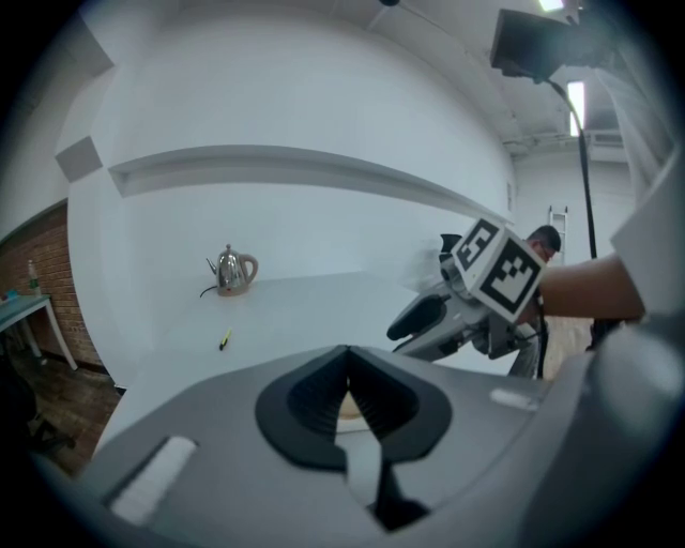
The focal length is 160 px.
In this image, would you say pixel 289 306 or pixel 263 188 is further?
pixel 263 188

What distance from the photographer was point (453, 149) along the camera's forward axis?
110.0 cm

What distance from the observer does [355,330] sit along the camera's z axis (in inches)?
17.29

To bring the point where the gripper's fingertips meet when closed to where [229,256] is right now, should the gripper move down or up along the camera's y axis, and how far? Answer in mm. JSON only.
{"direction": "up", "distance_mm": 118}

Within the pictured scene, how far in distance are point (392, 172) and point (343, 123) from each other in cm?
43.3

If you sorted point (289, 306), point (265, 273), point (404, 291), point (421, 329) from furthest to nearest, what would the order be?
1. point (265, 273)
2. point (404, 291)
3. point (289, 306)
4. point (421, 329)

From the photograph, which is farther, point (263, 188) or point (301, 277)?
point (301, 277)

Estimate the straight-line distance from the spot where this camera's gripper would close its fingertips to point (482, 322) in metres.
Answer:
0.121

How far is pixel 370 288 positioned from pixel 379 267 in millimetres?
426

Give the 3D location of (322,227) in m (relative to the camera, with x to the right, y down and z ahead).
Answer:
(-0.109, -0.254, 0.934)

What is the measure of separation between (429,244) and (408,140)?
85.9 cm

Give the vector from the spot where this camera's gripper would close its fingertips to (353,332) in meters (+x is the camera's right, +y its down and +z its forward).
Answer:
(0.026, 0.116, 0.317)

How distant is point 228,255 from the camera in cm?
65.5

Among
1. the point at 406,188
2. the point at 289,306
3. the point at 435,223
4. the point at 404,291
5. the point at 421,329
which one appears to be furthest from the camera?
the point at 435,223

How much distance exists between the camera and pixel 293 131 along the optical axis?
0.627 m

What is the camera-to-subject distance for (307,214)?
883mm

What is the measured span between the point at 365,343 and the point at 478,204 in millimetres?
2060

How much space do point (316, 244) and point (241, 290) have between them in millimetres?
477

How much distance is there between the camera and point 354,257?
3.481ft

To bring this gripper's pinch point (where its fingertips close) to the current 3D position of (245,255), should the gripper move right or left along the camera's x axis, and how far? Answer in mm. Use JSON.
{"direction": "left", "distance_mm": 458}

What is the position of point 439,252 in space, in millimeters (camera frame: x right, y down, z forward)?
(942, -178, 1417)

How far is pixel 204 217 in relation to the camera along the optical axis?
0.671 m

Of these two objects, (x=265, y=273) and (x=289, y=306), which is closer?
(x=289, y=306)

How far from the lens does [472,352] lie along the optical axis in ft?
1.090

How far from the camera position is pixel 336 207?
0.938m

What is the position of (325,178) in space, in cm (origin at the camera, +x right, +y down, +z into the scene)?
(-9.0, -54.1, 87.3)

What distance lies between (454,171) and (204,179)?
1.827 meters
